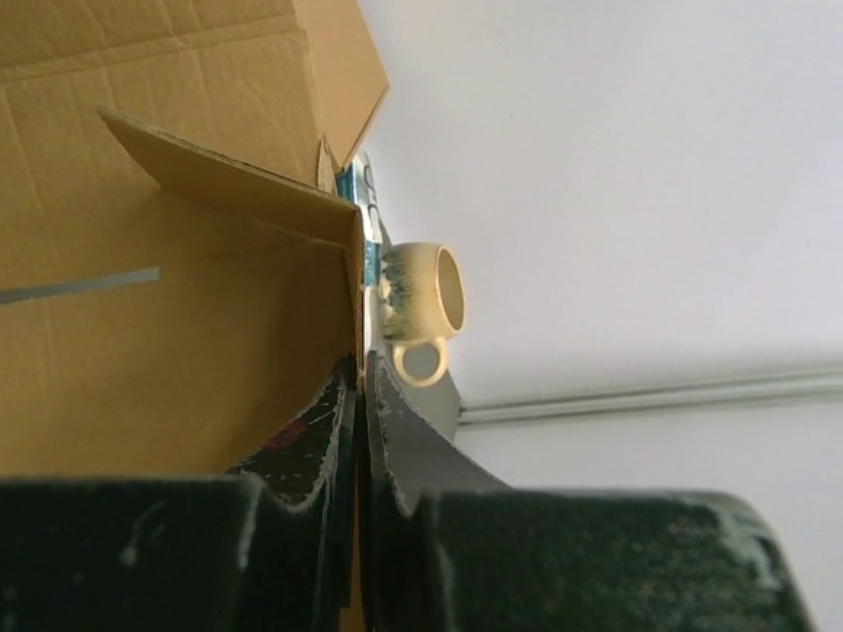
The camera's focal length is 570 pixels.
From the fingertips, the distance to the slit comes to 13 cm.
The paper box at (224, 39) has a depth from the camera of 16 cm.
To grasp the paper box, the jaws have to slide left.
